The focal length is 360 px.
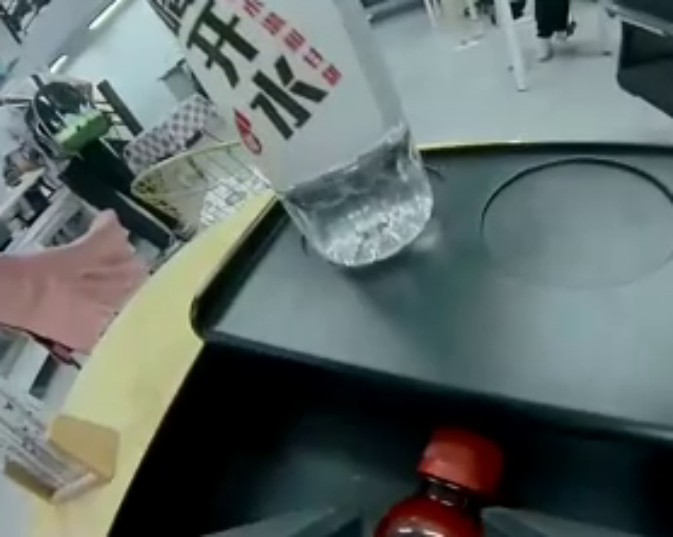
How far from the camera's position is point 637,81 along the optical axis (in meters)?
0.834

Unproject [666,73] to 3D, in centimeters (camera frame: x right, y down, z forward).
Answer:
(93.2, -63.9, 77.6)

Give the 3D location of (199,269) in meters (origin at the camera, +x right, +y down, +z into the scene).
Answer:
(-0.157, -0.001, 0.422)

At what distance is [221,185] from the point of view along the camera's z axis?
137.1cm

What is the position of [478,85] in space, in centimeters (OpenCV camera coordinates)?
(91.7, -129.1, 231.8)

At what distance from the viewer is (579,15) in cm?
275.1

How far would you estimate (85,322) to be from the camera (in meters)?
1.464

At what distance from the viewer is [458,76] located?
8.478ft

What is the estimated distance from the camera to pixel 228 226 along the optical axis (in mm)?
466

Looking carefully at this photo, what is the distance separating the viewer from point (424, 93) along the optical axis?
2581mm

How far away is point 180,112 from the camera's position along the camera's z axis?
3.247m

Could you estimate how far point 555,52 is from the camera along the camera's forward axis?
2.302m
